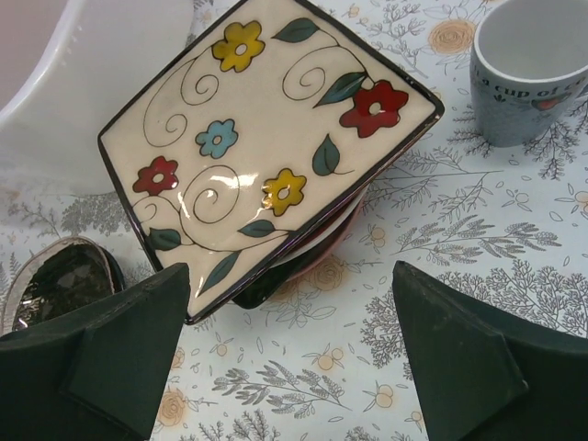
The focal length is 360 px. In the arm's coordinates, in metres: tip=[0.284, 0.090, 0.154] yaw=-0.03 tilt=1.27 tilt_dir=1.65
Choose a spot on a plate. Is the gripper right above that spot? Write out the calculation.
Plate: pixel (277, 117)
Spot straight below the gripper: (356, 315)
Gap right in the picture: about -0.036 m
Gap up in the picture: about 0.134 m
Picture right, in the arm's axes = (cos(yaw), sin(yaw)) = (cos(-0.03), sin(-0.03)) = (1.000, -0.030)
Picture up, in the arm's axes = (-sin(yaw), cos(yaw)) = (0.030, 1.000)
Move = gap right * picture right + gap up * picture up = -0.036 * (1.000, -0.030) + 0.134 * (0.030, 1.000) = (-0.032, 0.135) m
Goal = tip + move = (0.284, 0.090) + (-0.032, 0.135) = (0.252, 0.225) m
Distance to move = sqrt((-0.032)^2 + 0.135^2) = 0.139 m
Lined up (within 0.02 m)? 0.139 >= 0.02, so no
